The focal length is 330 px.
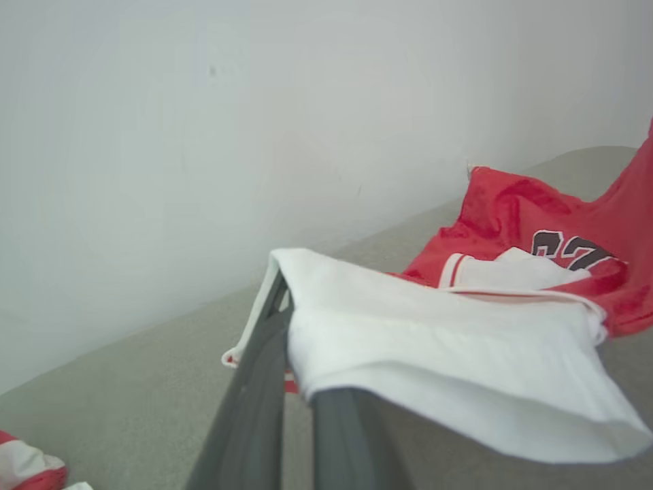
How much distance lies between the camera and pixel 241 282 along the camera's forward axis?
0.549 metres

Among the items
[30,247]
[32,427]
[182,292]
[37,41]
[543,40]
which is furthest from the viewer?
[543,40]

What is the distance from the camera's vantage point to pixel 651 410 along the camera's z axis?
0.700ft

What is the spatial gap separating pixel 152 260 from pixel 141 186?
0.114 meters

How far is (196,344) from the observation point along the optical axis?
32.3 centimetres

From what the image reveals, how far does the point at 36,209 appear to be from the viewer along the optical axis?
39.0cm

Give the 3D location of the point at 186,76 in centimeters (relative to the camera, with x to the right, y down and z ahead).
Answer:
(-17.8, -21.6, 40.0)

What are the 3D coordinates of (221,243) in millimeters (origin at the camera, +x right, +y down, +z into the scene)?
(-165, -3, 508)

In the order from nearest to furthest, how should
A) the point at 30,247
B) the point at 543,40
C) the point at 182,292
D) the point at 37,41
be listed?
the point at 37,41 < the point at 30,247 < the point at 182,292 < the point at 543,40

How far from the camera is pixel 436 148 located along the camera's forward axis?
591mm

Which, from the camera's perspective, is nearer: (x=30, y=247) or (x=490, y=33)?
(x=30, y=247)

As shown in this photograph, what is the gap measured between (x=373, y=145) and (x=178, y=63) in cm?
30.8

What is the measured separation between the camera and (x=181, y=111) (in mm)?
414

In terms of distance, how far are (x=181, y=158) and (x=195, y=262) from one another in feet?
0.530

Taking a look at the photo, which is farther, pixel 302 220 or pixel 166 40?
pixel 302 220

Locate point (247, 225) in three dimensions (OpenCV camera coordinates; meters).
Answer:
(-0.124, -0.031, 0.513)

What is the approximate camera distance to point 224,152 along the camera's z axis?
17.91 inches

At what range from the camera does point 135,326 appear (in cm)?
50.7

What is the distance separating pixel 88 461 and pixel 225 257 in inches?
12.72

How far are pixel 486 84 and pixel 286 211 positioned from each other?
403mm

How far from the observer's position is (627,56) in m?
0.680

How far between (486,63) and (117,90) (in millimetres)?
565

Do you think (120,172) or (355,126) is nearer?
(120,172)
